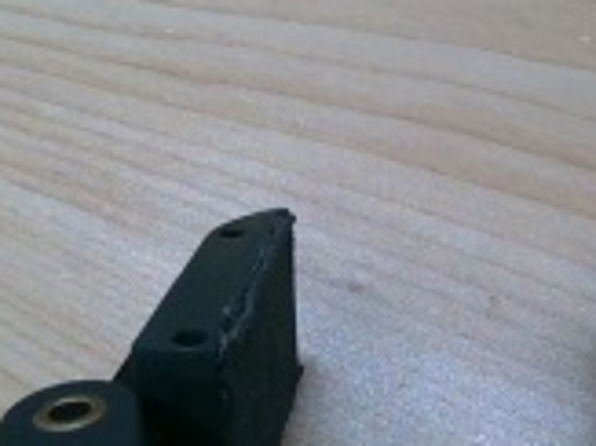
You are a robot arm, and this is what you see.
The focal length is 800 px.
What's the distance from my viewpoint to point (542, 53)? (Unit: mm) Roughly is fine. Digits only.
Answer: 144
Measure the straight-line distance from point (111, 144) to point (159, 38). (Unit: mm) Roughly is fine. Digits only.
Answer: 27
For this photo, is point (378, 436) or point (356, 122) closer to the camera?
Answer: point (378, 436)
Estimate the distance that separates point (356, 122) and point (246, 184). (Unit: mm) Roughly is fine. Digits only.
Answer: 22
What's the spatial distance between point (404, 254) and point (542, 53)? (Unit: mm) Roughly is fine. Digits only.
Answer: 52
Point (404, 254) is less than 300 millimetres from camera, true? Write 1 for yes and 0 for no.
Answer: 1
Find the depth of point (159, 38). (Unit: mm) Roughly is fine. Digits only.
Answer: 154
